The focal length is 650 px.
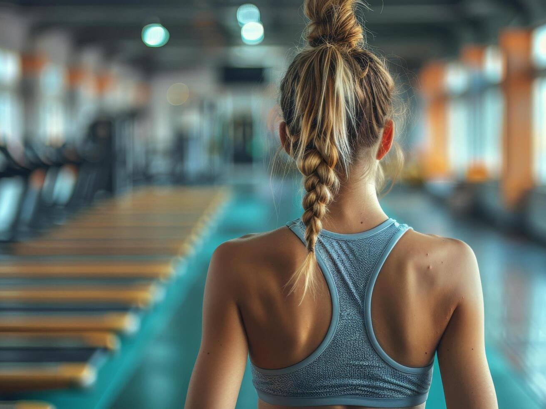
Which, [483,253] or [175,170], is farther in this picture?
[175,170]

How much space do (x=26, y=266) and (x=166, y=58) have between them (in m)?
21.1

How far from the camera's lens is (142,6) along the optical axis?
11675 millimetres

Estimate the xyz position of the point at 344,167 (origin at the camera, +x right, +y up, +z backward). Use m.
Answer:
(0.11, 0.06, -0.97)

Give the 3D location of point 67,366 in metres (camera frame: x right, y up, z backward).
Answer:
(-0.81, -0.64, -2.60)

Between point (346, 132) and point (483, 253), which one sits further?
point (483, 253)

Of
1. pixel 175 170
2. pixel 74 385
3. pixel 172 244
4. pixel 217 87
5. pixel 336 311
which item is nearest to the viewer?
pixel 336 311

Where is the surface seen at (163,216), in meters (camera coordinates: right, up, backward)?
(-1.27, -0.14, -7.67)

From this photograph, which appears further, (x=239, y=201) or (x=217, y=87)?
(x=217, y=87)

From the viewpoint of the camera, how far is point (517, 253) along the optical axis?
26.0 feet

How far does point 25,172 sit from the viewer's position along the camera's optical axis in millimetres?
6032

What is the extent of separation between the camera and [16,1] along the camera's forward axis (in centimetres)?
1177

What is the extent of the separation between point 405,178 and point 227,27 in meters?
6.58

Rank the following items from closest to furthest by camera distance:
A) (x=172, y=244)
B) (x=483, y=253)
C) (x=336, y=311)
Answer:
(x=336, y=311) < (x=172, y=244) < (x=483, y=253)

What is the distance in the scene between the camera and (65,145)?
813 cm

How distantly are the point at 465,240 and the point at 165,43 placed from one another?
38.2ft

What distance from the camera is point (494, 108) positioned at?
1197cm

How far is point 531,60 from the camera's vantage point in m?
9.86

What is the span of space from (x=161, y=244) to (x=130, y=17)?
9.37 meters

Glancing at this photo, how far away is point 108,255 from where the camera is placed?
5.18 metres

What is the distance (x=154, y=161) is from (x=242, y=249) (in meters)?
19.9

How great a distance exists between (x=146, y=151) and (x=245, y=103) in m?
8.05

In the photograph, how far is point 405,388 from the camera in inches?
38.6
